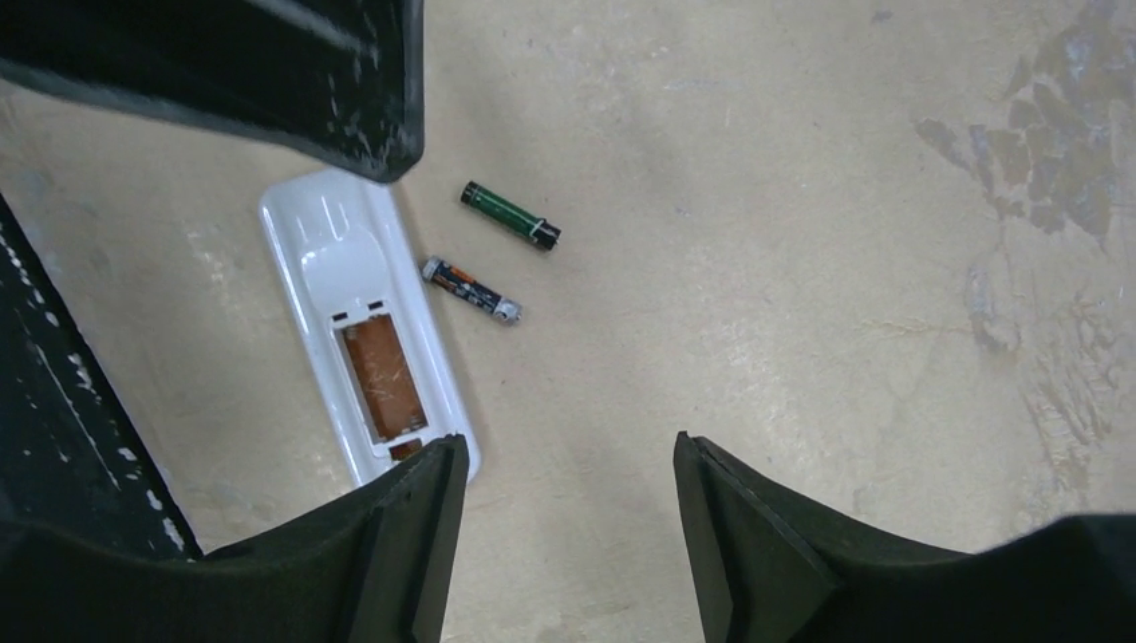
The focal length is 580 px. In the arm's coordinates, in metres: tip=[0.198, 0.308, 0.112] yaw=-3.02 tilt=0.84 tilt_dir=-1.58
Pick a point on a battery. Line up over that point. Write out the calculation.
Battery: pixel (452, 277)
Spot straight below the gripper: (537, 395)
Error right in the image ≈ -0.035 m
Error up in the image ≈ 0.049 m
Image right, in the arm's axes = (cos(yaw), sin(yaw)) = (cos(-3.02), sin(-3.02)) = (-0.993, -0.121)
Image up, in the arm's axes = (-sin(yaw), cos(yaw)) = (0.121, -0.993)
Move = error right × image right + error up × image up = -0.035 × (-0.993, -0.121) + 0.049 × (0.121, -0.993) = (0.041, -0.044) m
Target = tip + move = (0.198, 0.308) + (0.041, -0.044) = (0.239, 0.264) m
Distance to move = √(0.041² + (-0.044)²) = 0.060 m
Lined up already (within 0.02 m)? 0.060 ≥ 0.02, so no
